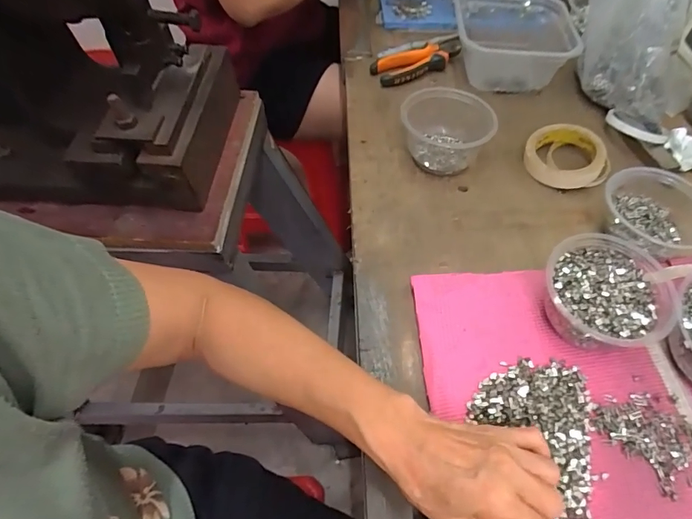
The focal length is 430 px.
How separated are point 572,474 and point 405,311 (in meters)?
0.203

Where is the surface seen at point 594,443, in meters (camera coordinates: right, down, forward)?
(0.209, 0.155, 0.331)

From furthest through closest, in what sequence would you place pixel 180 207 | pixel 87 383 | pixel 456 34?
pixel 456 34, pixel 180 207, pixel 87 383

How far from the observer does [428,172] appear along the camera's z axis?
53.4 cm

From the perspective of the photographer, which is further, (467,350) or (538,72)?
(538,72)

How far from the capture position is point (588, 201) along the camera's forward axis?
1.642ft

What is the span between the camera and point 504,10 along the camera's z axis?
0.682 m

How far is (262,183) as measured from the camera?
83.1 cm

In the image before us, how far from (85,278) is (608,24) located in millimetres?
705

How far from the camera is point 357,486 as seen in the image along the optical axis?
0.960m

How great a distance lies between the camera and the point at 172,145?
51.6 cm

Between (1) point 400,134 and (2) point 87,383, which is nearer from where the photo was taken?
(2) point 87,383

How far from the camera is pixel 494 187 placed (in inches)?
20.63

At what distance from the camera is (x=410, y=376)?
393 mm

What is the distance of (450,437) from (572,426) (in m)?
0.124

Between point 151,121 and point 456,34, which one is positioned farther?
point 456,34

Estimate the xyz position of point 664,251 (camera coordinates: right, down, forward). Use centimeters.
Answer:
(34.8, -0.9, 42.5)

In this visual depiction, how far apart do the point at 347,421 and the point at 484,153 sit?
39.7cm

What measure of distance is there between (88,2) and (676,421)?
648 millimetres

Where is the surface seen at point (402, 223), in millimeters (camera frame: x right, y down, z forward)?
(69, -41, 495)

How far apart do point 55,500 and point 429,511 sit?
0.216 meters

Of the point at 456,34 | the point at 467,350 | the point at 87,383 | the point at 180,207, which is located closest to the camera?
the point at 87,383

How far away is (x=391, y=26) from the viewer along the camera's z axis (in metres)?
0.739
